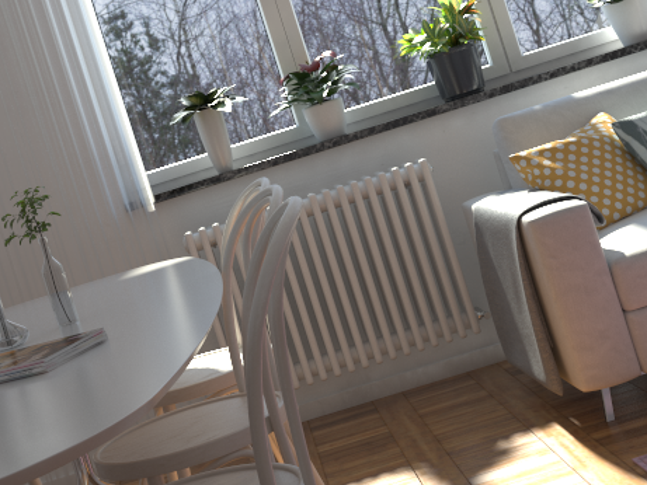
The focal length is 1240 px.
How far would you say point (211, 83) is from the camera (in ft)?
15.4

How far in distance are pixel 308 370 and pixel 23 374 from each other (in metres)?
2.46

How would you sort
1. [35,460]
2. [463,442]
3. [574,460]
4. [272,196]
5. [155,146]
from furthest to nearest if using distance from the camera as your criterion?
[155,146]
[463,442]
[574,460]
[272,196]
[35,460]

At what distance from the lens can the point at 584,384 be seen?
3464mm

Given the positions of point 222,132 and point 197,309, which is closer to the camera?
point 197,309

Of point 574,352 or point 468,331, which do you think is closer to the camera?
point 574,352

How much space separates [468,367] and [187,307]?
252 centimetres

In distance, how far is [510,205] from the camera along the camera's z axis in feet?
12.1

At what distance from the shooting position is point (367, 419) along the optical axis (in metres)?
4.30

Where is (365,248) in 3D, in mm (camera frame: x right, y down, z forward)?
(147, 21, 4525)

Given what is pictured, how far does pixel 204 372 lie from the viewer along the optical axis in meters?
3.06

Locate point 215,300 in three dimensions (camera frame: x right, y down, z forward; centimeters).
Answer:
(-19, 10, 216)

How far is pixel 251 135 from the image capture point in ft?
15.5

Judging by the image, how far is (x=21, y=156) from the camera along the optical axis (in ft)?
14.2

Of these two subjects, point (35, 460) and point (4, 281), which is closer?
point (35, 460)

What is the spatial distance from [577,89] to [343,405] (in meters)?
1.40

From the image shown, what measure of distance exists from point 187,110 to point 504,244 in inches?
52.0

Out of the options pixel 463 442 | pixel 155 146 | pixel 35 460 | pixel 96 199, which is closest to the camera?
pixel 35 460

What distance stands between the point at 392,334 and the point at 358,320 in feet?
0.63

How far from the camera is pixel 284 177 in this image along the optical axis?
4.48 meters

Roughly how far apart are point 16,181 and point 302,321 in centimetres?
112

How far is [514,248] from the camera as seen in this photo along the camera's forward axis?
3.59 m

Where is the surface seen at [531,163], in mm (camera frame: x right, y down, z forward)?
(627, -245, 3891)
